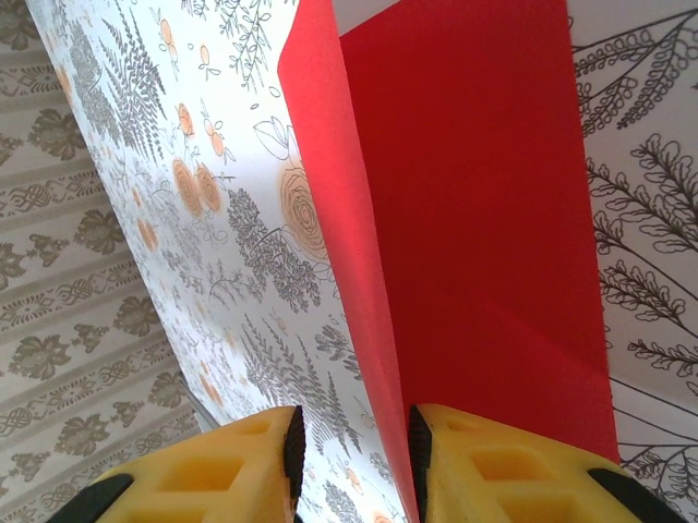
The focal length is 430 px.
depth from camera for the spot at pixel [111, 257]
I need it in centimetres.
Maybe 63.7cm.
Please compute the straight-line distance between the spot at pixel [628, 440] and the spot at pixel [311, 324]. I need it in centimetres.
Close to 14.2cm.
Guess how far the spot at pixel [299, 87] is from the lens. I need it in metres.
Around 0.140m.
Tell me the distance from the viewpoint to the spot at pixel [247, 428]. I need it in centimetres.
Its depth is about 7.8cm.
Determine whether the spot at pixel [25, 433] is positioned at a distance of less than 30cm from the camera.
no
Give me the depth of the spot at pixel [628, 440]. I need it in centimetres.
9.8cm or so.
